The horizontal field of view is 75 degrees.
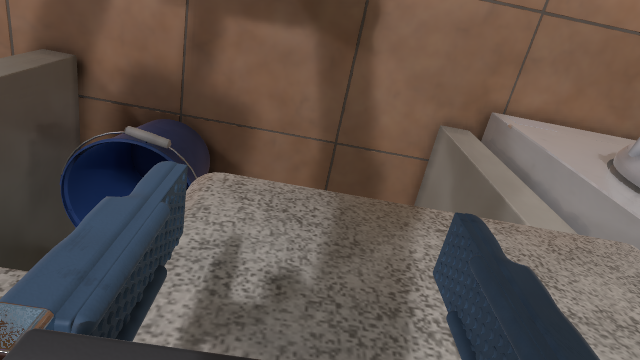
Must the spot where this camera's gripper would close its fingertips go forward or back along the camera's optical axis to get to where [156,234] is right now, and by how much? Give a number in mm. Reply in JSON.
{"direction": "back", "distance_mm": 43}

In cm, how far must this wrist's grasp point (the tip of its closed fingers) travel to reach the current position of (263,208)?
26.2

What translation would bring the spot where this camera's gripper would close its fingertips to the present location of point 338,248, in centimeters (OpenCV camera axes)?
(1.7, 4.5, 21.7)

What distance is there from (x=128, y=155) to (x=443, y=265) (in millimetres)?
1084

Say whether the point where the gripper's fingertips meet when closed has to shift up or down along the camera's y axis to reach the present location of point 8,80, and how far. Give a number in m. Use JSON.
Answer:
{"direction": "up", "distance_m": 0.200}

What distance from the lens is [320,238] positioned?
1.244 ft

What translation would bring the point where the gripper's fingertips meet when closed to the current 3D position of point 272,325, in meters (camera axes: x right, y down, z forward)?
(-0.030, 0.080, 0.120)

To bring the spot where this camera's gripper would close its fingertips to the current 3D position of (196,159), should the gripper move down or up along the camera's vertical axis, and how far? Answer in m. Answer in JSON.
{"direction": "up", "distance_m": 0.062}

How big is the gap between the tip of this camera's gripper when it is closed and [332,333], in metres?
0.151

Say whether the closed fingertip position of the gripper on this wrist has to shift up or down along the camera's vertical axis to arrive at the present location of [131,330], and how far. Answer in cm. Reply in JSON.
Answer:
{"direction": "down", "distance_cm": 2.2}

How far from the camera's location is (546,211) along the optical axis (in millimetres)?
677

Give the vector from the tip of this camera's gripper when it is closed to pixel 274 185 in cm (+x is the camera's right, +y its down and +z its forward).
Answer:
(-4.9, -0.9, 30.6)

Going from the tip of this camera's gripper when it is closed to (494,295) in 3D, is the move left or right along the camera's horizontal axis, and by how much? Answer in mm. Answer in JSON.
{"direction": "right", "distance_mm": 47}

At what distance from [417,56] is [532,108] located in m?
0.327

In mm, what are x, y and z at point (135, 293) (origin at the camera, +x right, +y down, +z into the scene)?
(-48, 30, 110)

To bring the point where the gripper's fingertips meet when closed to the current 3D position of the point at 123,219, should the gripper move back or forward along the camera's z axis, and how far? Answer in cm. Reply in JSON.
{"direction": "back", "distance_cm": 4.8}

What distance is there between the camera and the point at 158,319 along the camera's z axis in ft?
0.851

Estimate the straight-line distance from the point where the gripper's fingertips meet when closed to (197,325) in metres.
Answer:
0.152

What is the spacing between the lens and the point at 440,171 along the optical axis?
1.007 meters

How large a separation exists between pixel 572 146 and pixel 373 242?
2.204 feet
